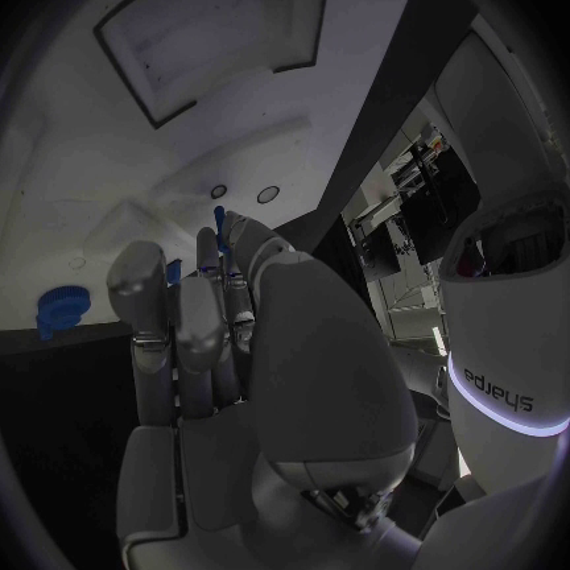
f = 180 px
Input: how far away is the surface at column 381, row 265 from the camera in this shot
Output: About 148.0cm.
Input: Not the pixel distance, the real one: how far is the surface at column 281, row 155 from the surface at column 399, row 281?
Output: The distance is about 433.9cm.
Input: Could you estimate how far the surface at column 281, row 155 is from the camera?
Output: Estimated at 11.8cm.
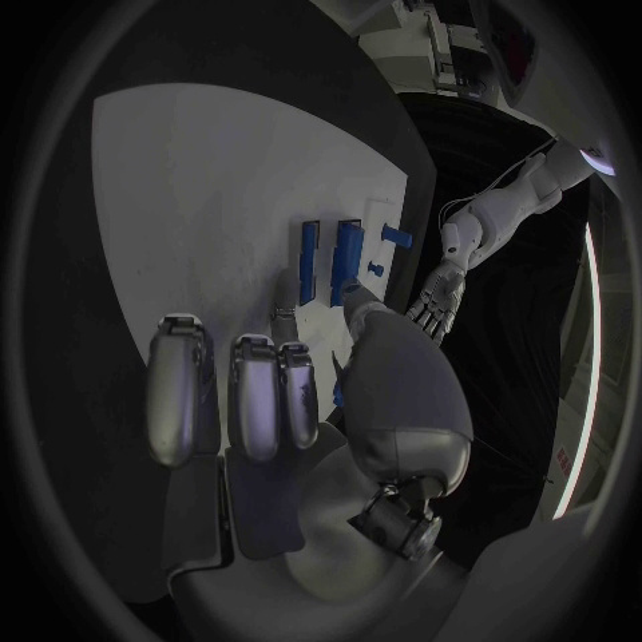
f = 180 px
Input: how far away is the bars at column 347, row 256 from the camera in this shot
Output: About 15.5cm.
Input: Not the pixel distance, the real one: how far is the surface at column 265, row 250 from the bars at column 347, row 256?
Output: The distance is about 7.2cm.
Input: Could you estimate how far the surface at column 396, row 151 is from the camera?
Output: Estimated at 22.3cm.
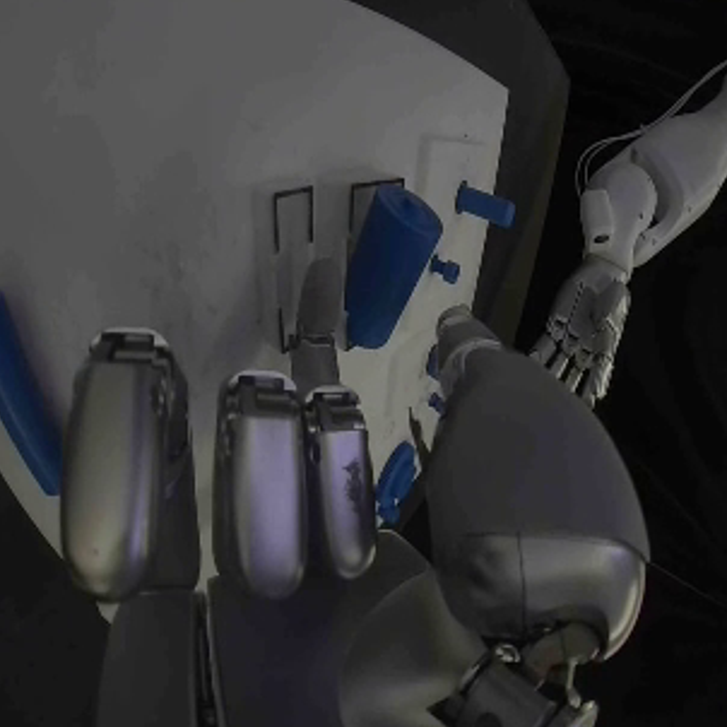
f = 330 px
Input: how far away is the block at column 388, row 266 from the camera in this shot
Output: About 13.9cm.
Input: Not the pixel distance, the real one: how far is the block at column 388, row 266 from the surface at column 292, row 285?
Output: The distance is about 4.2cm.
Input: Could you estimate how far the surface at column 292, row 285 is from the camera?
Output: Estimated at 13.4cm.
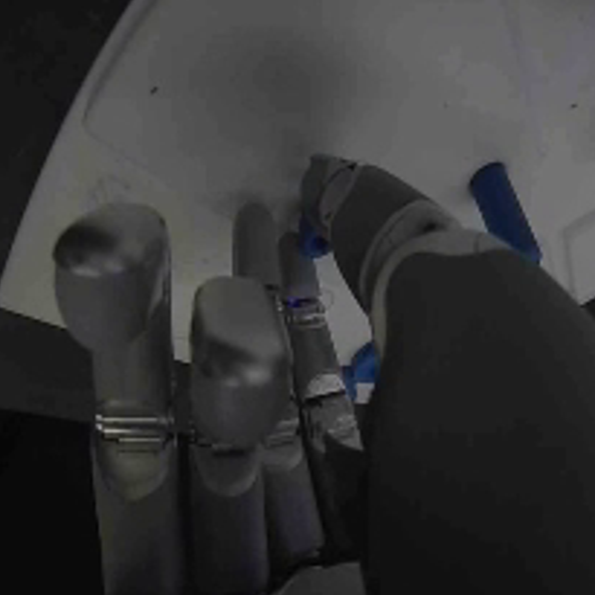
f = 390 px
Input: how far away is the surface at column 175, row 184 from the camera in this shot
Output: About 12.3cm.
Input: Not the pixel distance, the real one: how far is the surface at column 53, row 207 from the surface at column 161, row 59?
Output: The distance is about 7.4cm.
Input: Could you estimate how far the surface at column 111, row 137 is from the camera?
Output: Estimated at 10.5cm.
